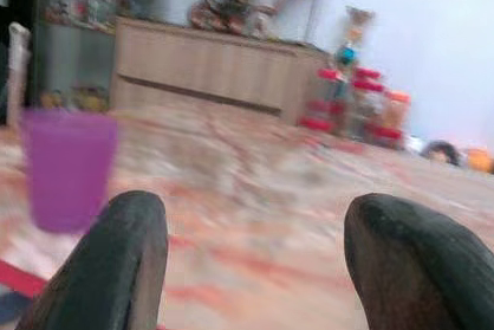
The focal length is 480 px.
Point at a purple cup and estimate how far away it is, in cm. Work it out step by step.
Pixel: (66, 169)
Edge pixels: (26, 171), (110, 171)
Size in the image = 110 - 26 = 84 px
Actual size ≈ 6.0 cm
Distance = focal length × actual size / size in the image = 480 × 6.0 / 84 = 34.3 cm
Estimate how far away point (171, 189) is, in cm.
50.5
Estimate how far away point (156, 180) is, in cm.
52.6
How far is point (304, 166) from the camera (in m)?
0.712
